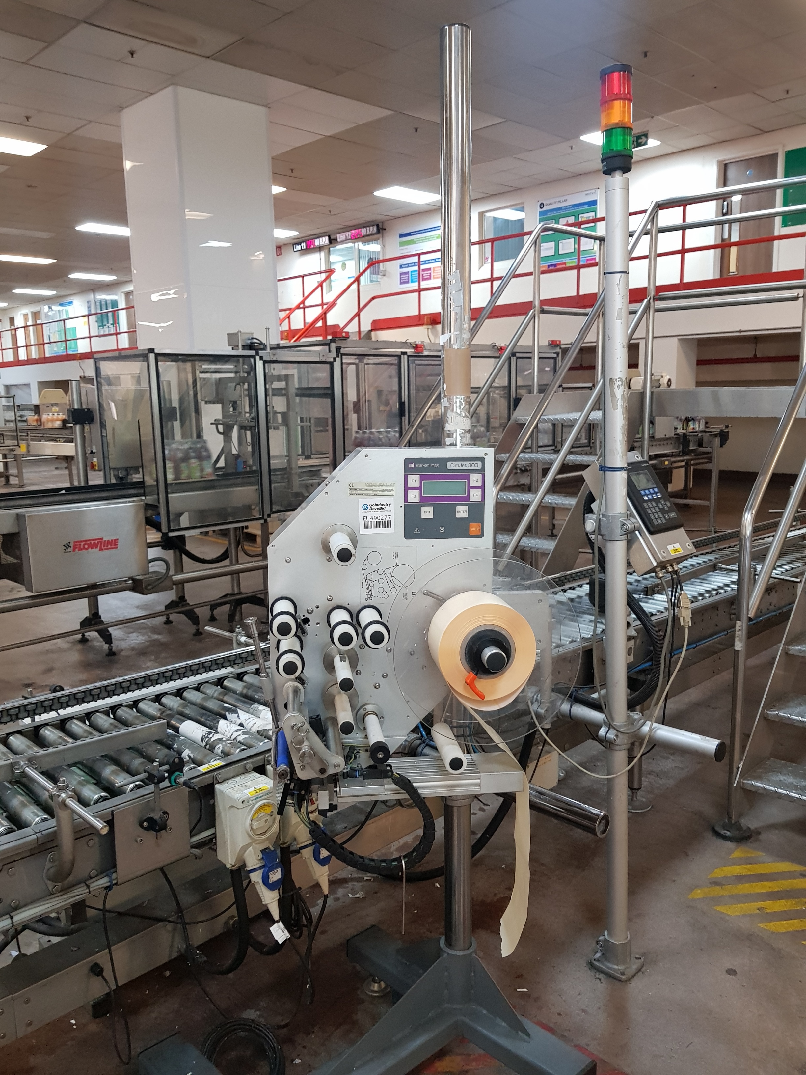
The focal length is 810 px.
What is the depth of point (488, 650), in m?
1.292
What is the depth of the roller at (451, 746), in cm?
136.5
